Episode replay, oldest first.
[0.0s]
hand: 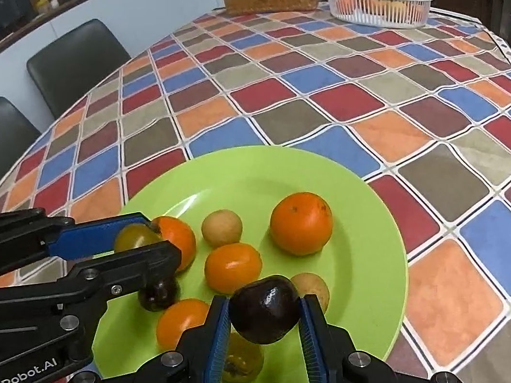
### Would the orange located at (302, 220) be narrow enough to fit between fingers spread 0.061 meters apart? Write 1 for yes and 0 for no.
1

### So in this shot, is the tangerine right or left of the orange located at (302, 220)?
left

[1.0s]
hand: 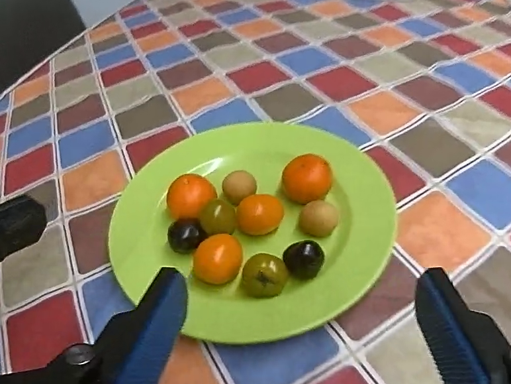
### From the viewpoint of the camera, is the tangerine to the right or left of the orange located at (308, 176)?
left

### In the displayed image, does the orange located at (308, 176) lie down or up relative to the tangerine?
up

